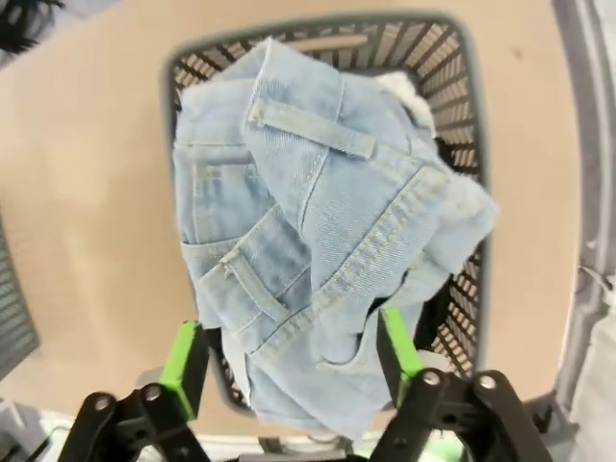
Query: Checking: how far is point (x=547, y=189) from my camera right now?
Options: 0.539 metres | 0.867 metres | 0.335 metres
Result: 0.335 metres
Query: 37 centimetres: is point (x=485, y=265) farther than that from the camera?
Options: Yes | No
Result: No
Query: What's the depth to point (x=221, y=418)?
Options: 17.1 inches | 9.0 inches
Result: 17.1 inches
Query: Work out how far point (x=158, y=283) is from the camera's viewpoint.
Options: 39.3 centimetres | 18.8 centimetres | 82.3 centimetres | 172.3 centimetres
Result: 39.3 centimetres
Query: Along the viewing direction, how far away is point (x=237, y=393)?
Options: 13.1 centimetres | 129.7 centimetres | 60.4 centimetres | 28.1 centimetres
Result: 28.1 centimetres
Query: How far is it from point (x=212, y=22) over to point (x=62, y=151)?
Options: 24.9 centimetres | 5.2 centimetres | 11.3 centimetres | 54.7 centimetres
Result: 24.9 centimetres
